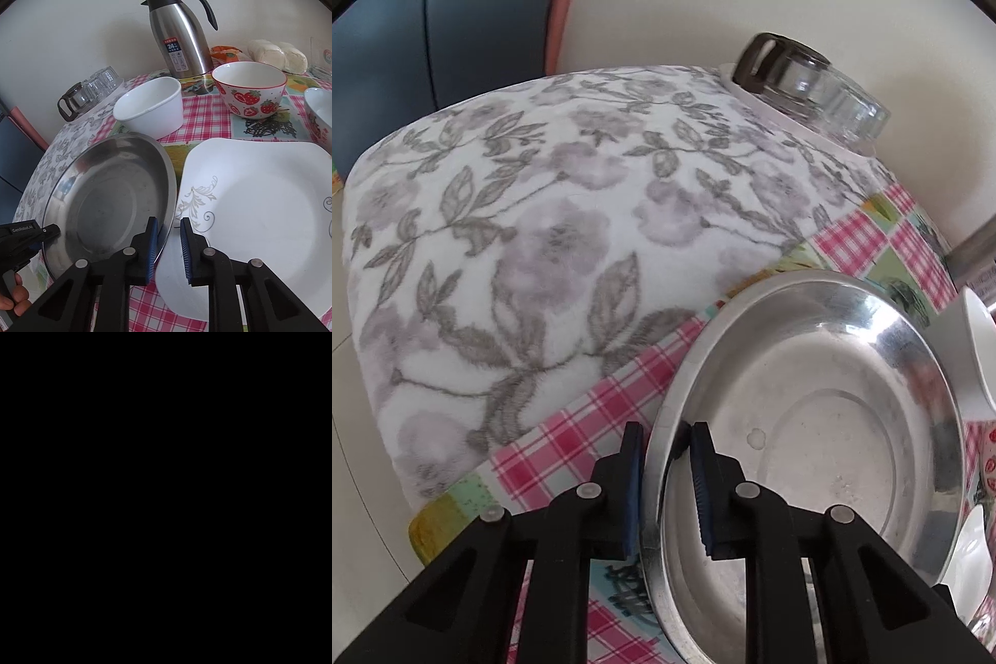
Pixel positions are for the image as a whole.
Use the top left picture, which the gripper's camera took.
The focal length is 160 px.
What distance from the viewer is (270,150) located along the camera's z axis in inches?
5.28

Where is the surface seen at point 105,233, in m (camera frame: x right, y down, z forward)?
(-0.077, 0.083, 0.173)

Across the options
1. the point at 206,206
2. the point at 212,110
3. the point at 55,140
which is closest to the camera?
the point at 206,206

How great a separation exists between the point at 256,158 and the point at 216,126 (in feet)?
0.30

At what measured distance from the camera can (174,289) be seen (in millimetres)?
90

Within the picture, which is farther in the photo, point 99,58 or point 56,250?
point 99,58

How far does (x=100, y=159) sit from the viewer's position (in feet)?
0.79

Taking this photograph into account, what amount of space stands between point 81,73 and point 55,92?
28.3cm

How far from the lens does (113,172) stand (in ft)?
0.74

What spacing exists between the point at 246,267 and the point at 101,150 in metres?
0.24

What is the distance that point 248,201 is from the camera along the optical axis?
0.13 meters

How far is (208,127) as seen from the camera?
0.22 m

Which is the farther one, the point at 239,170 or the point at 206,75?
the point at 206,75

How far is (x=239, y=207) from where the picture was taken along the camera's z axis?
5.20 inches

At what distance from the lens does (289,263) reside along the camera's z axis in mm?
82

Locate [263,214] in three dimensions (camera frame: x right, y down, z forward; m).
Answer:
(0.090, 0.043, 0.118)

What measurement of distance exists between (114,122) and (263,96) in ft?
1.00
